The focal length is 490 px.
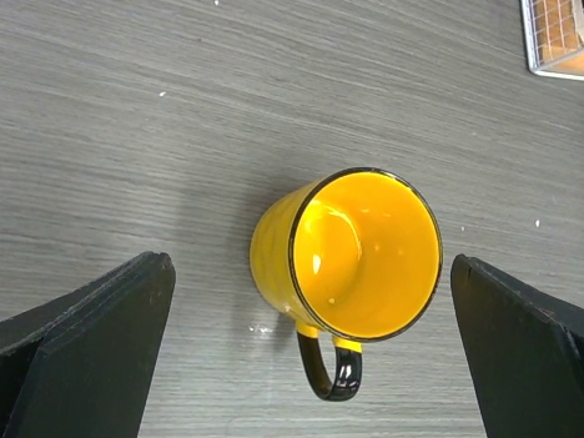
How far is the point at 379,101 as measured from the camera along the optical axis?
35.3cm

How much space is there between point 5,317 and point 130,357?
0.184 meters

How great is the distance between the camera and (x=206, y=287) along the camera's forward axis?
11.81 inches

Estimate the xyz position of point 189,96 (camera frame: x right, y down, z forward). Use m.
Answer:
(-0.063, -0.075, 0.304)

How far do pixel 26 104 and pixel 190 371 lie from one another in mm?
176

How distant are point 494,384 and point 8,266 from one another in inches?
9.79

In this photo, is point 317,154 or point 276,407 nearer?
point 276,407

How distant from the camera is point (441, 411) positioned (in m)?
0.351

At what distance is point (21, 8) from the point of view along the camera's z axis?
0.905ft

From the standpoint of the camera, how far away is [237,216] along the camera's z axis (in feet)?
1.016

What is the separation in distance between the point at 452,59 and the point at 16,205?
0.319 metres

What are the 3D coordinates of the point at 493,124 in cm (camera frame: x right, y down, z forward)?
(16.5, -7.8, 39.0)

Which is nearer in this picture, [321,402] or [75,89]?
[75,89]

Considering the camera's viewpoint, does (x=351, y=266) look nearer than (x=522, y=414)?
No

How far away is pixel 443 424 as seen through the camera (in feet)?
1.152

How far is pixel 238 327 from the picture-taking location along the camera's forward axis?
305 millimetres

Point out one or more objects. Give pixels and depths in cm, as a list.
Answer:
- yellow mug (365, 251): 32.2 cm

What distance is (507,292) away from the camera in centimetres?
10.9
